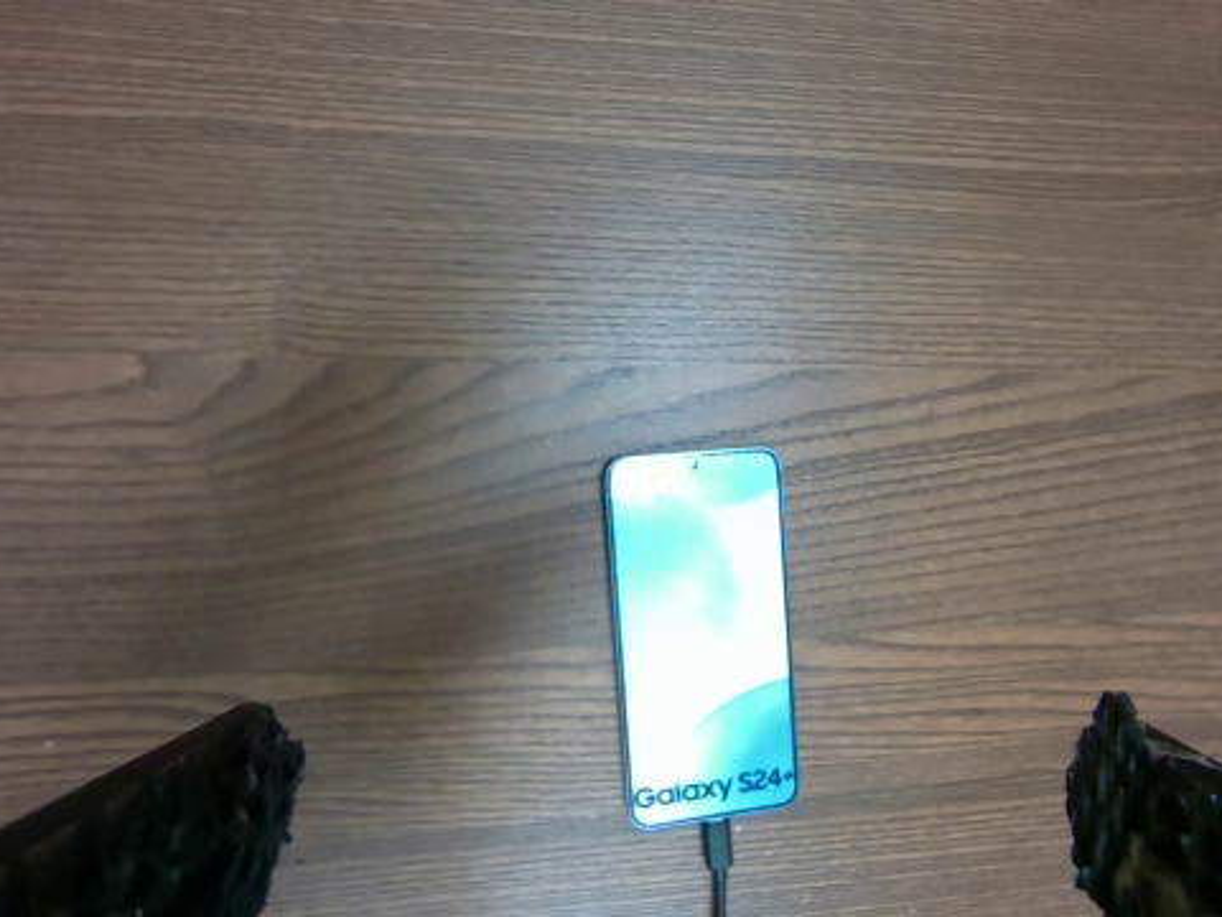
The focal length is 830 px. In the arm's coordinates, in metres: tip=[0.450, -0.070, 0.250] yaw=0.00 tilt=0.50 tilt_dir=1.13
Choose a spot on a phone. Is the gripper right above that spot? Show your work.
Phone: at (696, 500)
Spot straight below the gripper: (549, 533)
Offset right in the image ~ 0.060 m
Offset up in the image ~ 0.014 m
Image right, in the arm's axes = (cos(yaw), sin(yaw)) = (cos(0.00), sin(0.00)) = (1.000, 0.000)
Image up, in the arm's axes = (-sin(yaw), cos(yaw)) = (0.000, 1.000)
Move = offset right * image right + offset up * image up = 0.060 * (1.000, 0.000) + 0.014 * (0.000, 1.000) = (0.060, 0.014) m
Goal = tip + move = (0.450, -0.070) + (0.060, 0.014) = (0.510, -0.056) m
Length of the move = sqrt(0.060**2 + 0.014**2) = 0.062 m
Lined up (within 0.02 m)? 0.062 >= 0.02, so no
